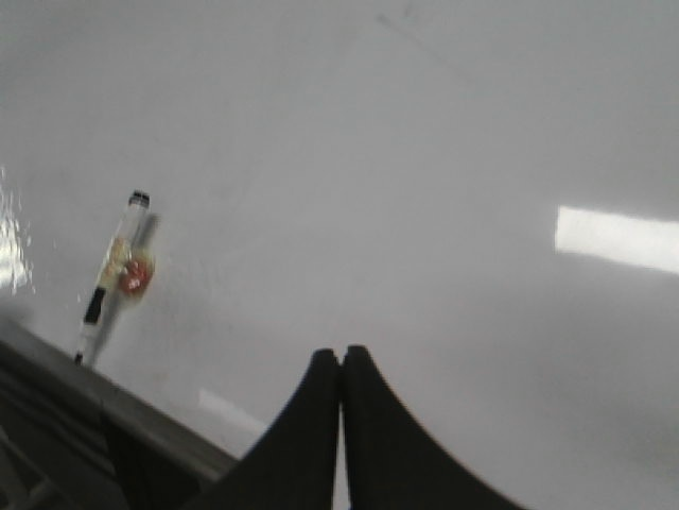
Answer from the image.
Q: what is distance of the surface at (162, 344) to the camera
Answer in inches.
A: About 14.4 in
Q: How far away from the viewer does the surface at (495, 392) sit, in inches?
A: About 10.7 in
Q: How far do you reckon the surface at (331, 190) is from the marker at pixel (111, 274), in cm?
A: About 18.3 cm
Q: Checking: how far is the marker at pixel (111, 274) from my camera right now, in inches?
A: About 15.8 in
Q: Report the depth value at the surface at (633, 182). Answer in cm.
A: About 28.3 cm
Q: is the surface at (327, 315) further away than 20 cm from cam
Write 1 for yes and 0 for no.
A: 1
